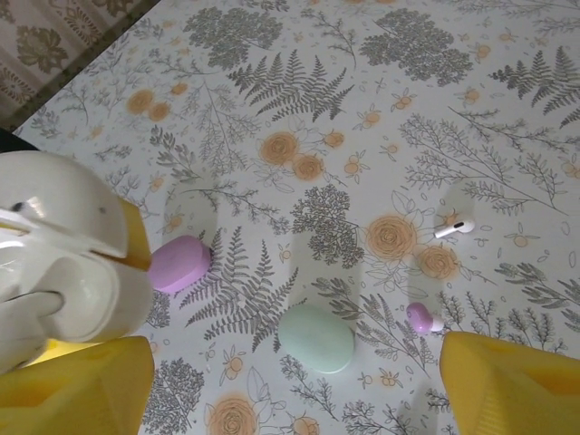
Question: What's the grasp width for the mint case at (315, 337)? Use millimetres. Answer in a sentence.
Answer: The real width of the mint case at (315, 337) is roughly 58 mm.

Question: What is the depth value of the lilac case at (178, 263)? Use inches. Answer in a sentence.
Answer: The estimated depth of the lilac case at (178, 263) from the camera is 12.3 in.

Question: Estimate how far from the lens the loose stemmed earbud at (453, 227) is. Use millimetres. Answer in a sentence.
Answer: Looking through the camera, the loose stemmed earbud at (453, 227) is about 278 mm away.

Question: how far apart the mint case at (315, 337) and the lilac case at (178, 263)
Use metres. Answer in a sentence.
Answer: The mint case at (315, 337) and the lilac case at (178, 263) are 0.138 m apart.

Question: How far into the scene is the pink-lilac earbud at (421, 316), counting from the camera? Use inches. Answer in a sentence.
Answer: In camera coordinates, the pink-lilac earbud at (421, 316) has a depth of 10.1 in.

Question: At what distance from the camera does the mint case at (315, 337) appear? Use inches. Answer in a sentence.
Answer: Looking through the camera, the mint case at (315, 337) is about 10.1 in away.

